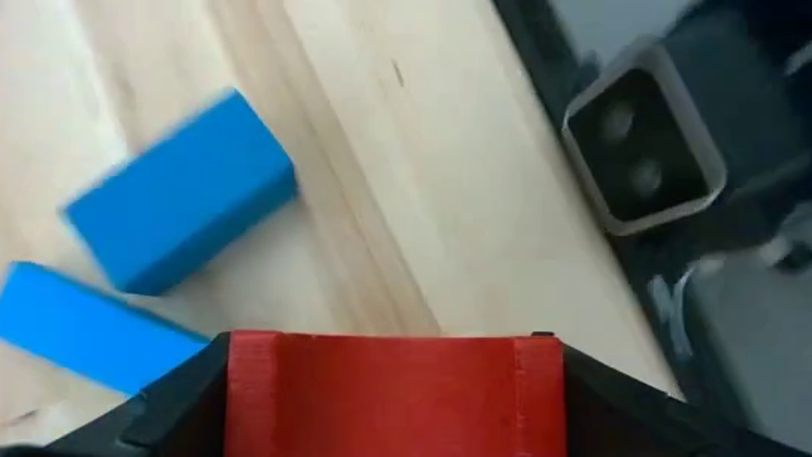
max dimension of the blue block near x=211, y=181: 60 mm.
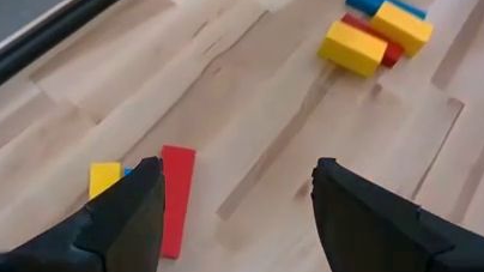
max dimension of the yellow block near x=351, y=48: 60 mm.
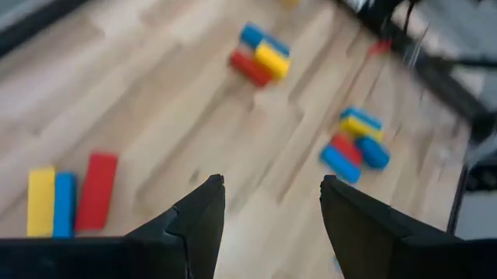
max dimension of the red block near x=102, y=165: 89 mm.
